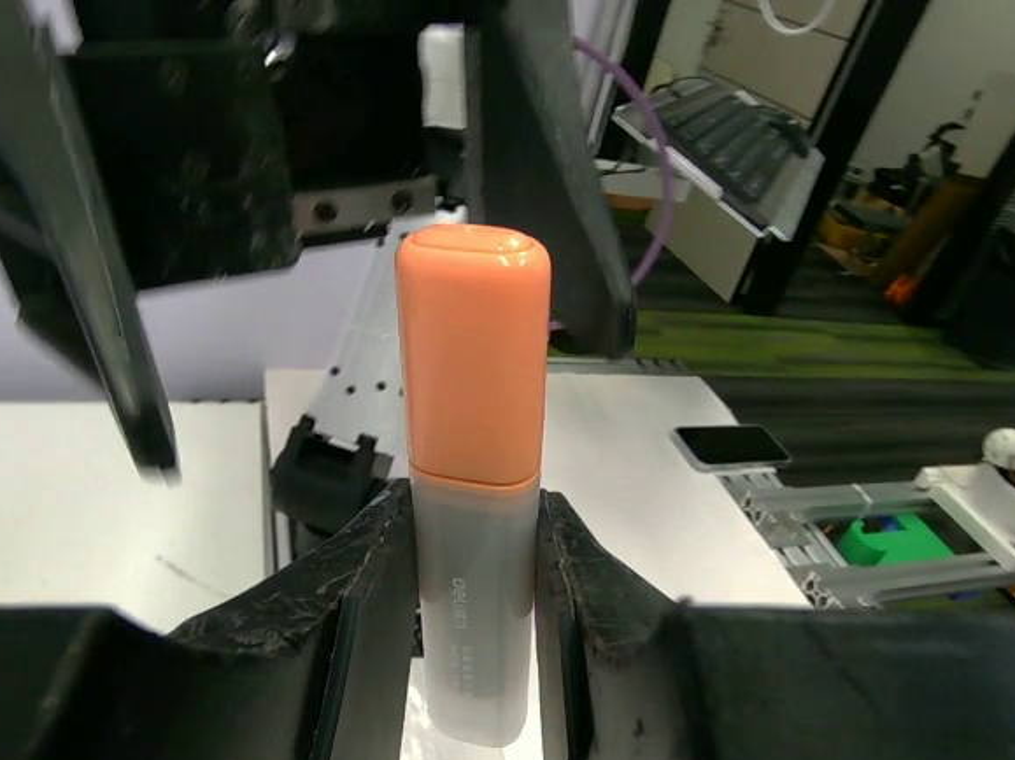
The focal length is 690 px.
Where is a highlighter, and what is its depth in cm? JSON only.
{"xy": [472, 281], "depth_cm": 10.0}
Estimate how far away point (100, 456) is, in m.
0.645
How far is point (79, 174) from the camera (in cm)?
10.0
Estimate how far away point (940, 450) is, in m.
2.693
